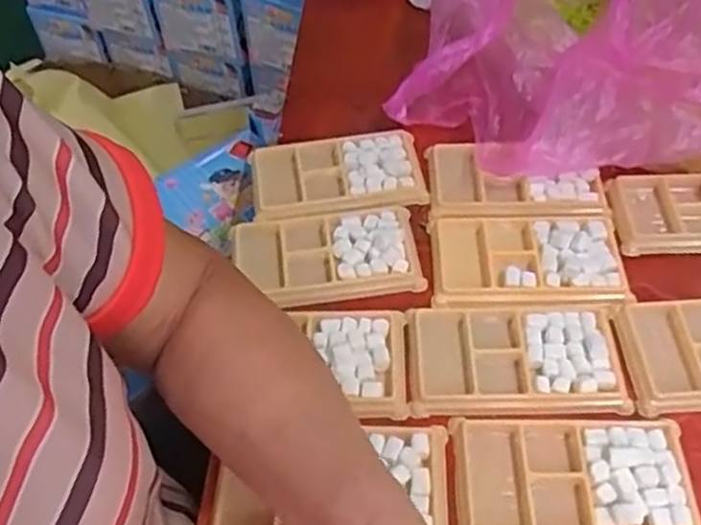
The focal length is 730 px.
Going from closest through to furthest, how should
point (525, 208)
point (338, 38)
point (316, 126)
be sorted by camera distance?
point (525, 208)
point (316, 126)
point (338, 38)

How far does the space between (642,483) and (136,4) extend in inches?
41.95

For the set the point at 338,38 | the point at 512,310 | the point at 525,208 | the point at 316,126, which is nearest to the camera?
the point at 512,310

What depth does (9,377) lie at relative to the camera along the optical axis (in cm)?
24.1

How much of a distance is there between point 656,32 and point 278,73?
2.278 feet

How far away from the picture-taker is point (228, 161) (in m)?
0.808

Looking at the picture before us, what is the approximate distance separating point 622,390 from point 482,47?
0.294 meters

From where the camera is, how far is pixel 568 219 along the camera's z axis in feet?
1.787

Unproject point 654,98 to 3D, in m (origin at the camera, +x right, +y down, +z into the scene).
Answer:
(0.229, -0.124, 0.552)

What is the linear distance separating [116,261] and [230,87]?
0.987m

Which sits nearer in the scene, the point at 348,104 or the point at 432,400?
the point at 432,400

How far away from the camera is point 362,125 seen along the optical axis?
626 millimetres

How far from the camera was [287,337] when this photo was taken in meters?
0.361

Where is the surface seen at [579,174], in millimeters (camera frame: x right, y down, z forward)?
(180, -69, 574)

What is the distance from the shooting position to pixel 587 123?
570 millimetres

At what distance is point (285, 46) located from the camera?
3.604 ft

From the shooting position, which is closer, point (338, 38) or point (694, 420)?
point (694, 420)

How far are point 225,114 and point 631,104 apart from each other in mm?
860

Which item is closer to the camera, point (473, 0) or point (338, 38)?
point (473, 0)

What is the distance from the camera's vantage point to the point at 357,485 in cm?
29.7

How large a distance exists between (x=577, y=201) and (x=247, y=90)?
2.652 ft

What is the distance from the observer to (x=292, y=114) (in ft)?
2.140

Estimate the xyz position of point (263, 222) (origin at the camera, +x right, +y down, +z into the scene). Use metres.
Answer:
(-0.066, -0.030, 0.557)
